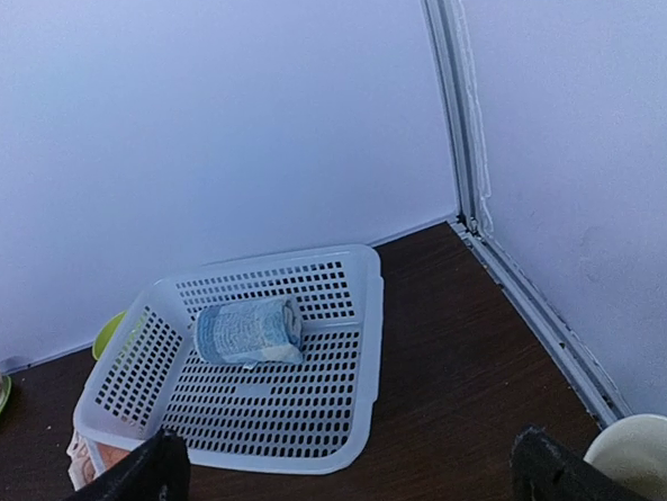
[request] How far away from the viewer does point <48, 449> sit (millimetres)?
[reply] I'd estimate 431 millimetres.
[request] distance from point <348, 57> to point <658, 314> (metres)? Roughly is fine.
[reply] I'd say 0.47 metres.
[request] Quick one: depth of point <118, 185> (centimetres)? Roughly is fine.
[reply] Around 50 centimetres.
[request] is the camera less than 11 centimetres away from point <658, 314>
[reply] No
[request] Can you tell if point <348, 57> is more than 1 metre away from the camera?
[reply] No
